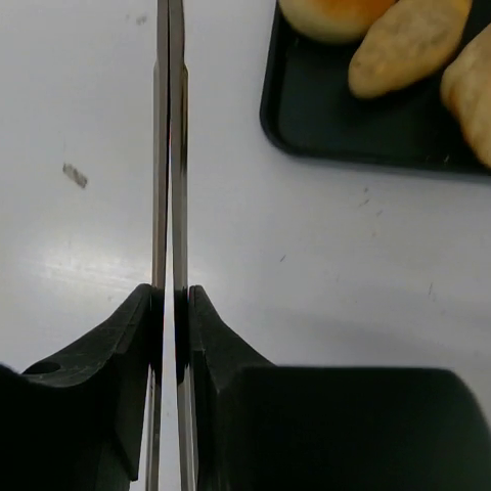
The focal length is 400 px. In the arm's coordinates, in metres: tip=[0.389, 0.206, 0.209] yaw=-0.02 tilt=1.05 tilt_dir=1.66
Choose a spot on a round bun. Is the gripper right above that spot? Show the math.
Round bun: pixel (327, 20)
Spot straight below the gripper: (223, 303)
Offset right in the image ≈ 0.092 m
Offset up in the image ≈ 0.226 m
Image right, in the arm's axes = (cos(yaw), sin(yaw)) = (cos(-0.02), sin(-0.02)) = (1.000, -0.020)
Image up, in the arm's axes = (-sin(yaw), cos(yaw)) = (0.020, 1.000)
Move = offset right × image right + offset up × image up = 0.092 × (1.000, -0.020) + 0.226 × (0.020, 1.000) = (0.097, 0.224) m
New position = tip + move = (0.389, 0.206) + (0.097, 0.224) = (0.486, 0.430) m
Length of the move = √(0.097² + 0.224²) = 0.244 m
Lined up (within 0.02 m)? 0.244 ≥ 0.02, so no
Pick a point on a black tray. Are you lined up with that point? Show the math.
Black tray: pixel (312, 117)
Spot straight below the gripper: (223, 303)
Offset right in the image ≈ 0.080 m
Offset up in the image ≈ 0.161 m
Image right, in the arm's axes = (cos(yaw), sin(yaw)) = (cos(-0.02), sin(-0.02)) = (1.000, -0.020)
Image up, in the arm's axes = (-sin(yaw), cos(yaw)) = (0.020, 1.000)
Move = offset right × image right + offset up × image up = 0.080 × (1.000, -0.020) + 0.161 × (0.020, 1.000) = (0.083, 0.159) m
New position = tip + move = (0.389, 0.206) + (0.083, 0.159) = (0.472, 0.365) m
Length of the move = √(0.083² + 0.159²) = 0.179 m
Lined up (within 0.02 m)? 0.179 ≥ 0.02, so no
